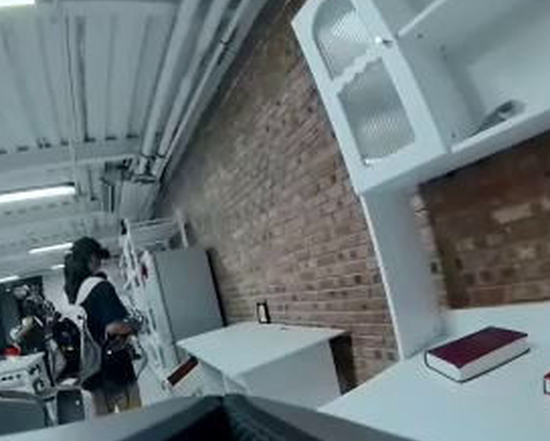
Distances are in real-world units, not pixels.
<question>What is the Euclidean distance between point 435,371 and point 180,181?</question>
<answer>9.5 ft</answer>
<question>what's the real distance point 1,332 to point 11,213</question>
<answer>9.3 ft</answer>
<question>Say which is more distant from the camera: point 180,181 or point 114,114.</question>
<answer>point 180,181</answer>
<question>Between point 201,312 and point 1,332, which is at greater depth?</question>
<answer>point 1,332</answer>
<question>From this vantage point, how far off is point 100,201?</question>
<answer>13.4 ft</answer>
